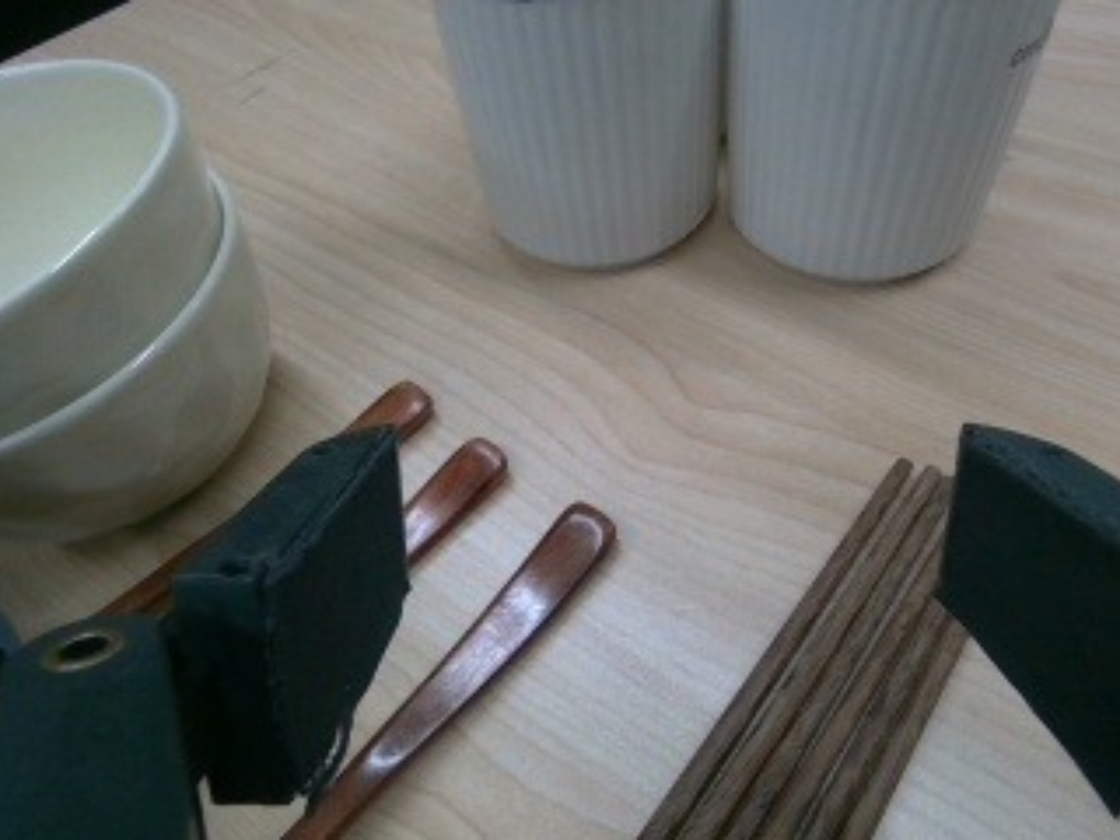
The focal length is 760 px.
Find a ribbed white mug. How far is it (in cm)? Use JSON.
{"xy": [880, 85], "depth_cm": 18.9}
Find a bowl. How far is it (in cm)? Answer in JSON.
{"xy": [43, 222], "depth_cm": 22.1}
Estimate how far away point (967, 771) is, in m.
0.16
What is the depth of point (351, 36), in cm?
39.6
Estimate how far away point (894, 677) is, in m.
0.17
